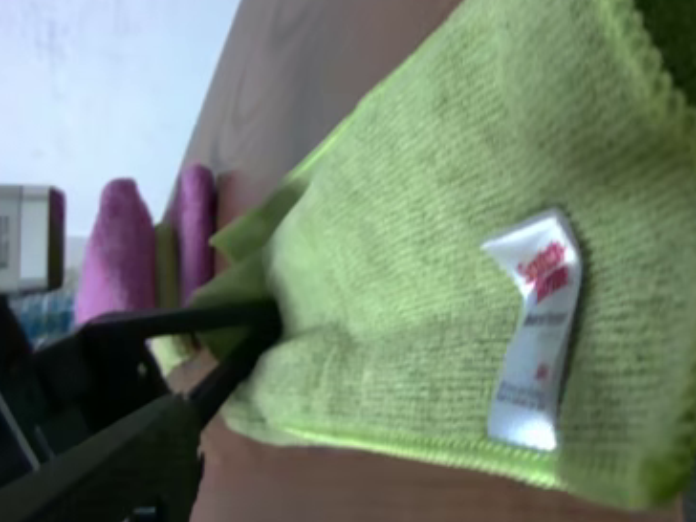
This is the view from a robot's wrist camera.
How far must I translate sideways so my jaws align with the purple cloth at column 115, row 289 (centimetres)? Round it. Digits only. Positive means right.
-24
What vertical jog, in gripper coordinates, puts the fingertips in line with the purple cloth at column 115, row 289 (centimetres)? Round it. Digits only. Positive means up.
-17
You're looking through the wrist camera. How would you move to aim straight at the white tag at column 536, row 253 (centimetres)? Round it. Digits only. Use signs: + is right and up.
+2, +2
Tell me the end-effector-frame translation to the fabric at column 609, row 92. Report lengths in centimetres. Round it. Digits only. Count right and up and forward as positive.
+2, +5, +1
